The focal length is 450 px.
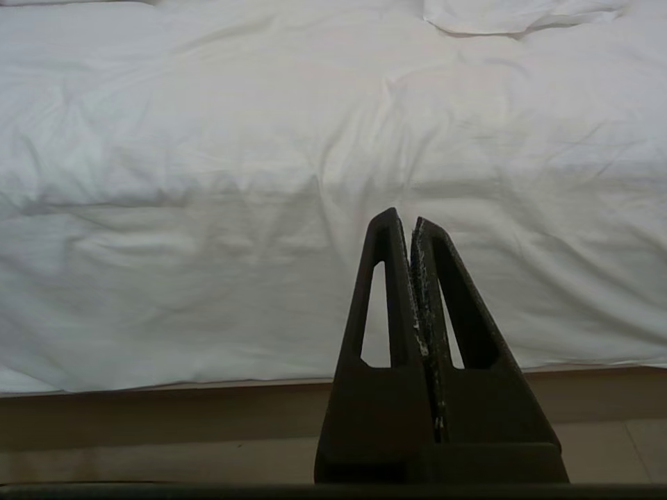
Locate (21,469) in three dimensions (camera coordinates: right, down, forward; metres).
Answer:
(-0.499, 0.354, 0.772)

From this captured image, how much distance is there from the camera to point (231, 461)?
0.740m

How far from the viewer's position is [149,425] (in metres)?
0.798

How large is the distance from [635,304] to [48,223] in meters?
0.522

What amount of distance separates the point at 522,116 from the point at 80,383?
486 millimetres

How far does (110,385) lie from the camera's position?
0.476 metres

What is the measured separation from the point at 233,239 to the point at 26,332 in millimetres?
232

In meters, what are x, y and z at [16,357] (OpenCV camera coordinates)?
(-0.319, 0.109, 0.484)

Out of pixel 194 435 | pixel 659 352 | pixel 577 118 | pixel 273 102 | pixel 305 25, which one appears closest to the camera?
pixel 577 118

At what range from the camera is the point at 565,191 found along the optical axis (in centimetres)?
34.2

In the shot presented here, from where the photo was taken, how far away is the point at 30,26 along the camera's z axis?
1.933 feet

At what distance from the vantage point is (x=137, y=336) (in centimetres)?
45.2

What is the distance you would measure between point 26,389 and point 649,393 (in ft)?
2.850

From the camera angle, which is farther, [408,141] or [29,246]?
[29,246]

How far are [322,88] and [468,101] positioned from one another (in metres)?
0.130

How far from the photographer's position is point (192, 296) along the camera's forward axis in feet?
1.385

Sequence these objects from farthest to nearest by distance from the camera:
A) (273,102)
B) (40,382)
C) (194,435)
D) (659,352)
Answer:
1. (194,435)
2. (40,382)
3. (659,352)
4. (273,102)

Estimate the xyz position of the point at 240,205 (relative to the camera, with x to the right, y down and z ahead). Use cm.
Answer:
(-7.4, -3.5, 36.8)

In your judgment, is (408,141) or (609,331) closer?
(408,141)

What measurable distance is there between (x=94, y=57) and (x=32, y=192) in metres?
0.186

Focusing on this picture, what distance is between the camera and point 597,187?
341mm

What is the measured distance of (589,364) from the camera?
1.489 feet

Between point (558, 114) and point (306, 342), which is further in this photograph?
point (306, 342)
